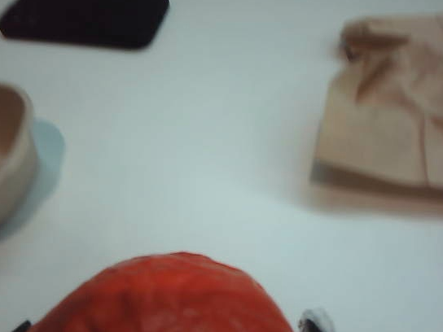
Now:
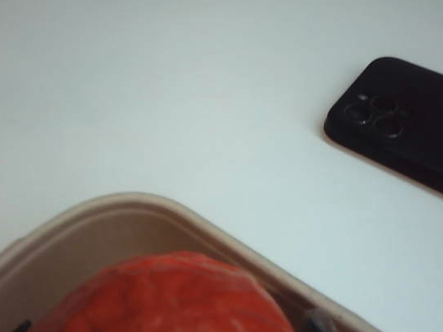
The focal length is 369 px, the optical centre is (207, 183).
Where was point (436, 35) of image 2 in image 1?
out of view
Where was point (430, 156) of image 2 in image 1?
[53, 31]
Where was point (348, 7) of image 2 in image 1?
out of view
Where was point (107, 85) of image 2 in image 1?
out of view
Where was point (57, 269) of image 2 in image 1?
out of view
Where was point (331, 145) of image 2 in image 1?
[10, 44]
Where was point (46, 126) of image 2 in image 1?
out of view
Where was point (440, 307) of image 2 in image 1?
[54, 91]
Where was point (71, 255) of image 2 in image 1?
out of view
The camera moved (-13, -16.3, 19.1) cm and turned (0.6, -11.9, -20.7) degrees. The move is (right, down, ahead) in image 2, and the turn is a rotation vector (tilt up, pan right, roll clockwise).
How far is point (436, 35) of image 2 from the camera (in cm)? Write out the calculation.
In image 1: out of view, so can't triangulate
Estimated depth ≈ 27.7 cm
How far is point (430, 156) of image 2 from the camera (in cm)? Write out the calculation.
In image 1: (53, 31)
Lens distortion: small
With the camera's turn undone = (53, 31) rotated by (-0.6, 11.9, 20.7) degrees = (194, 13)
Disparity in x = 194 − 430 = -236 px
Pixels from centre = 194 − 207 = -13 px
Depth = (focal length × move right − pixels from centre × move ahead) ÷ disparity = (369 × (-13) − (-13) × 19.1) ÷ (-236) = (-4797 − (-248.3)) ÷ (-236) = -4548.7 ÷ (-236) = 19.3 cm
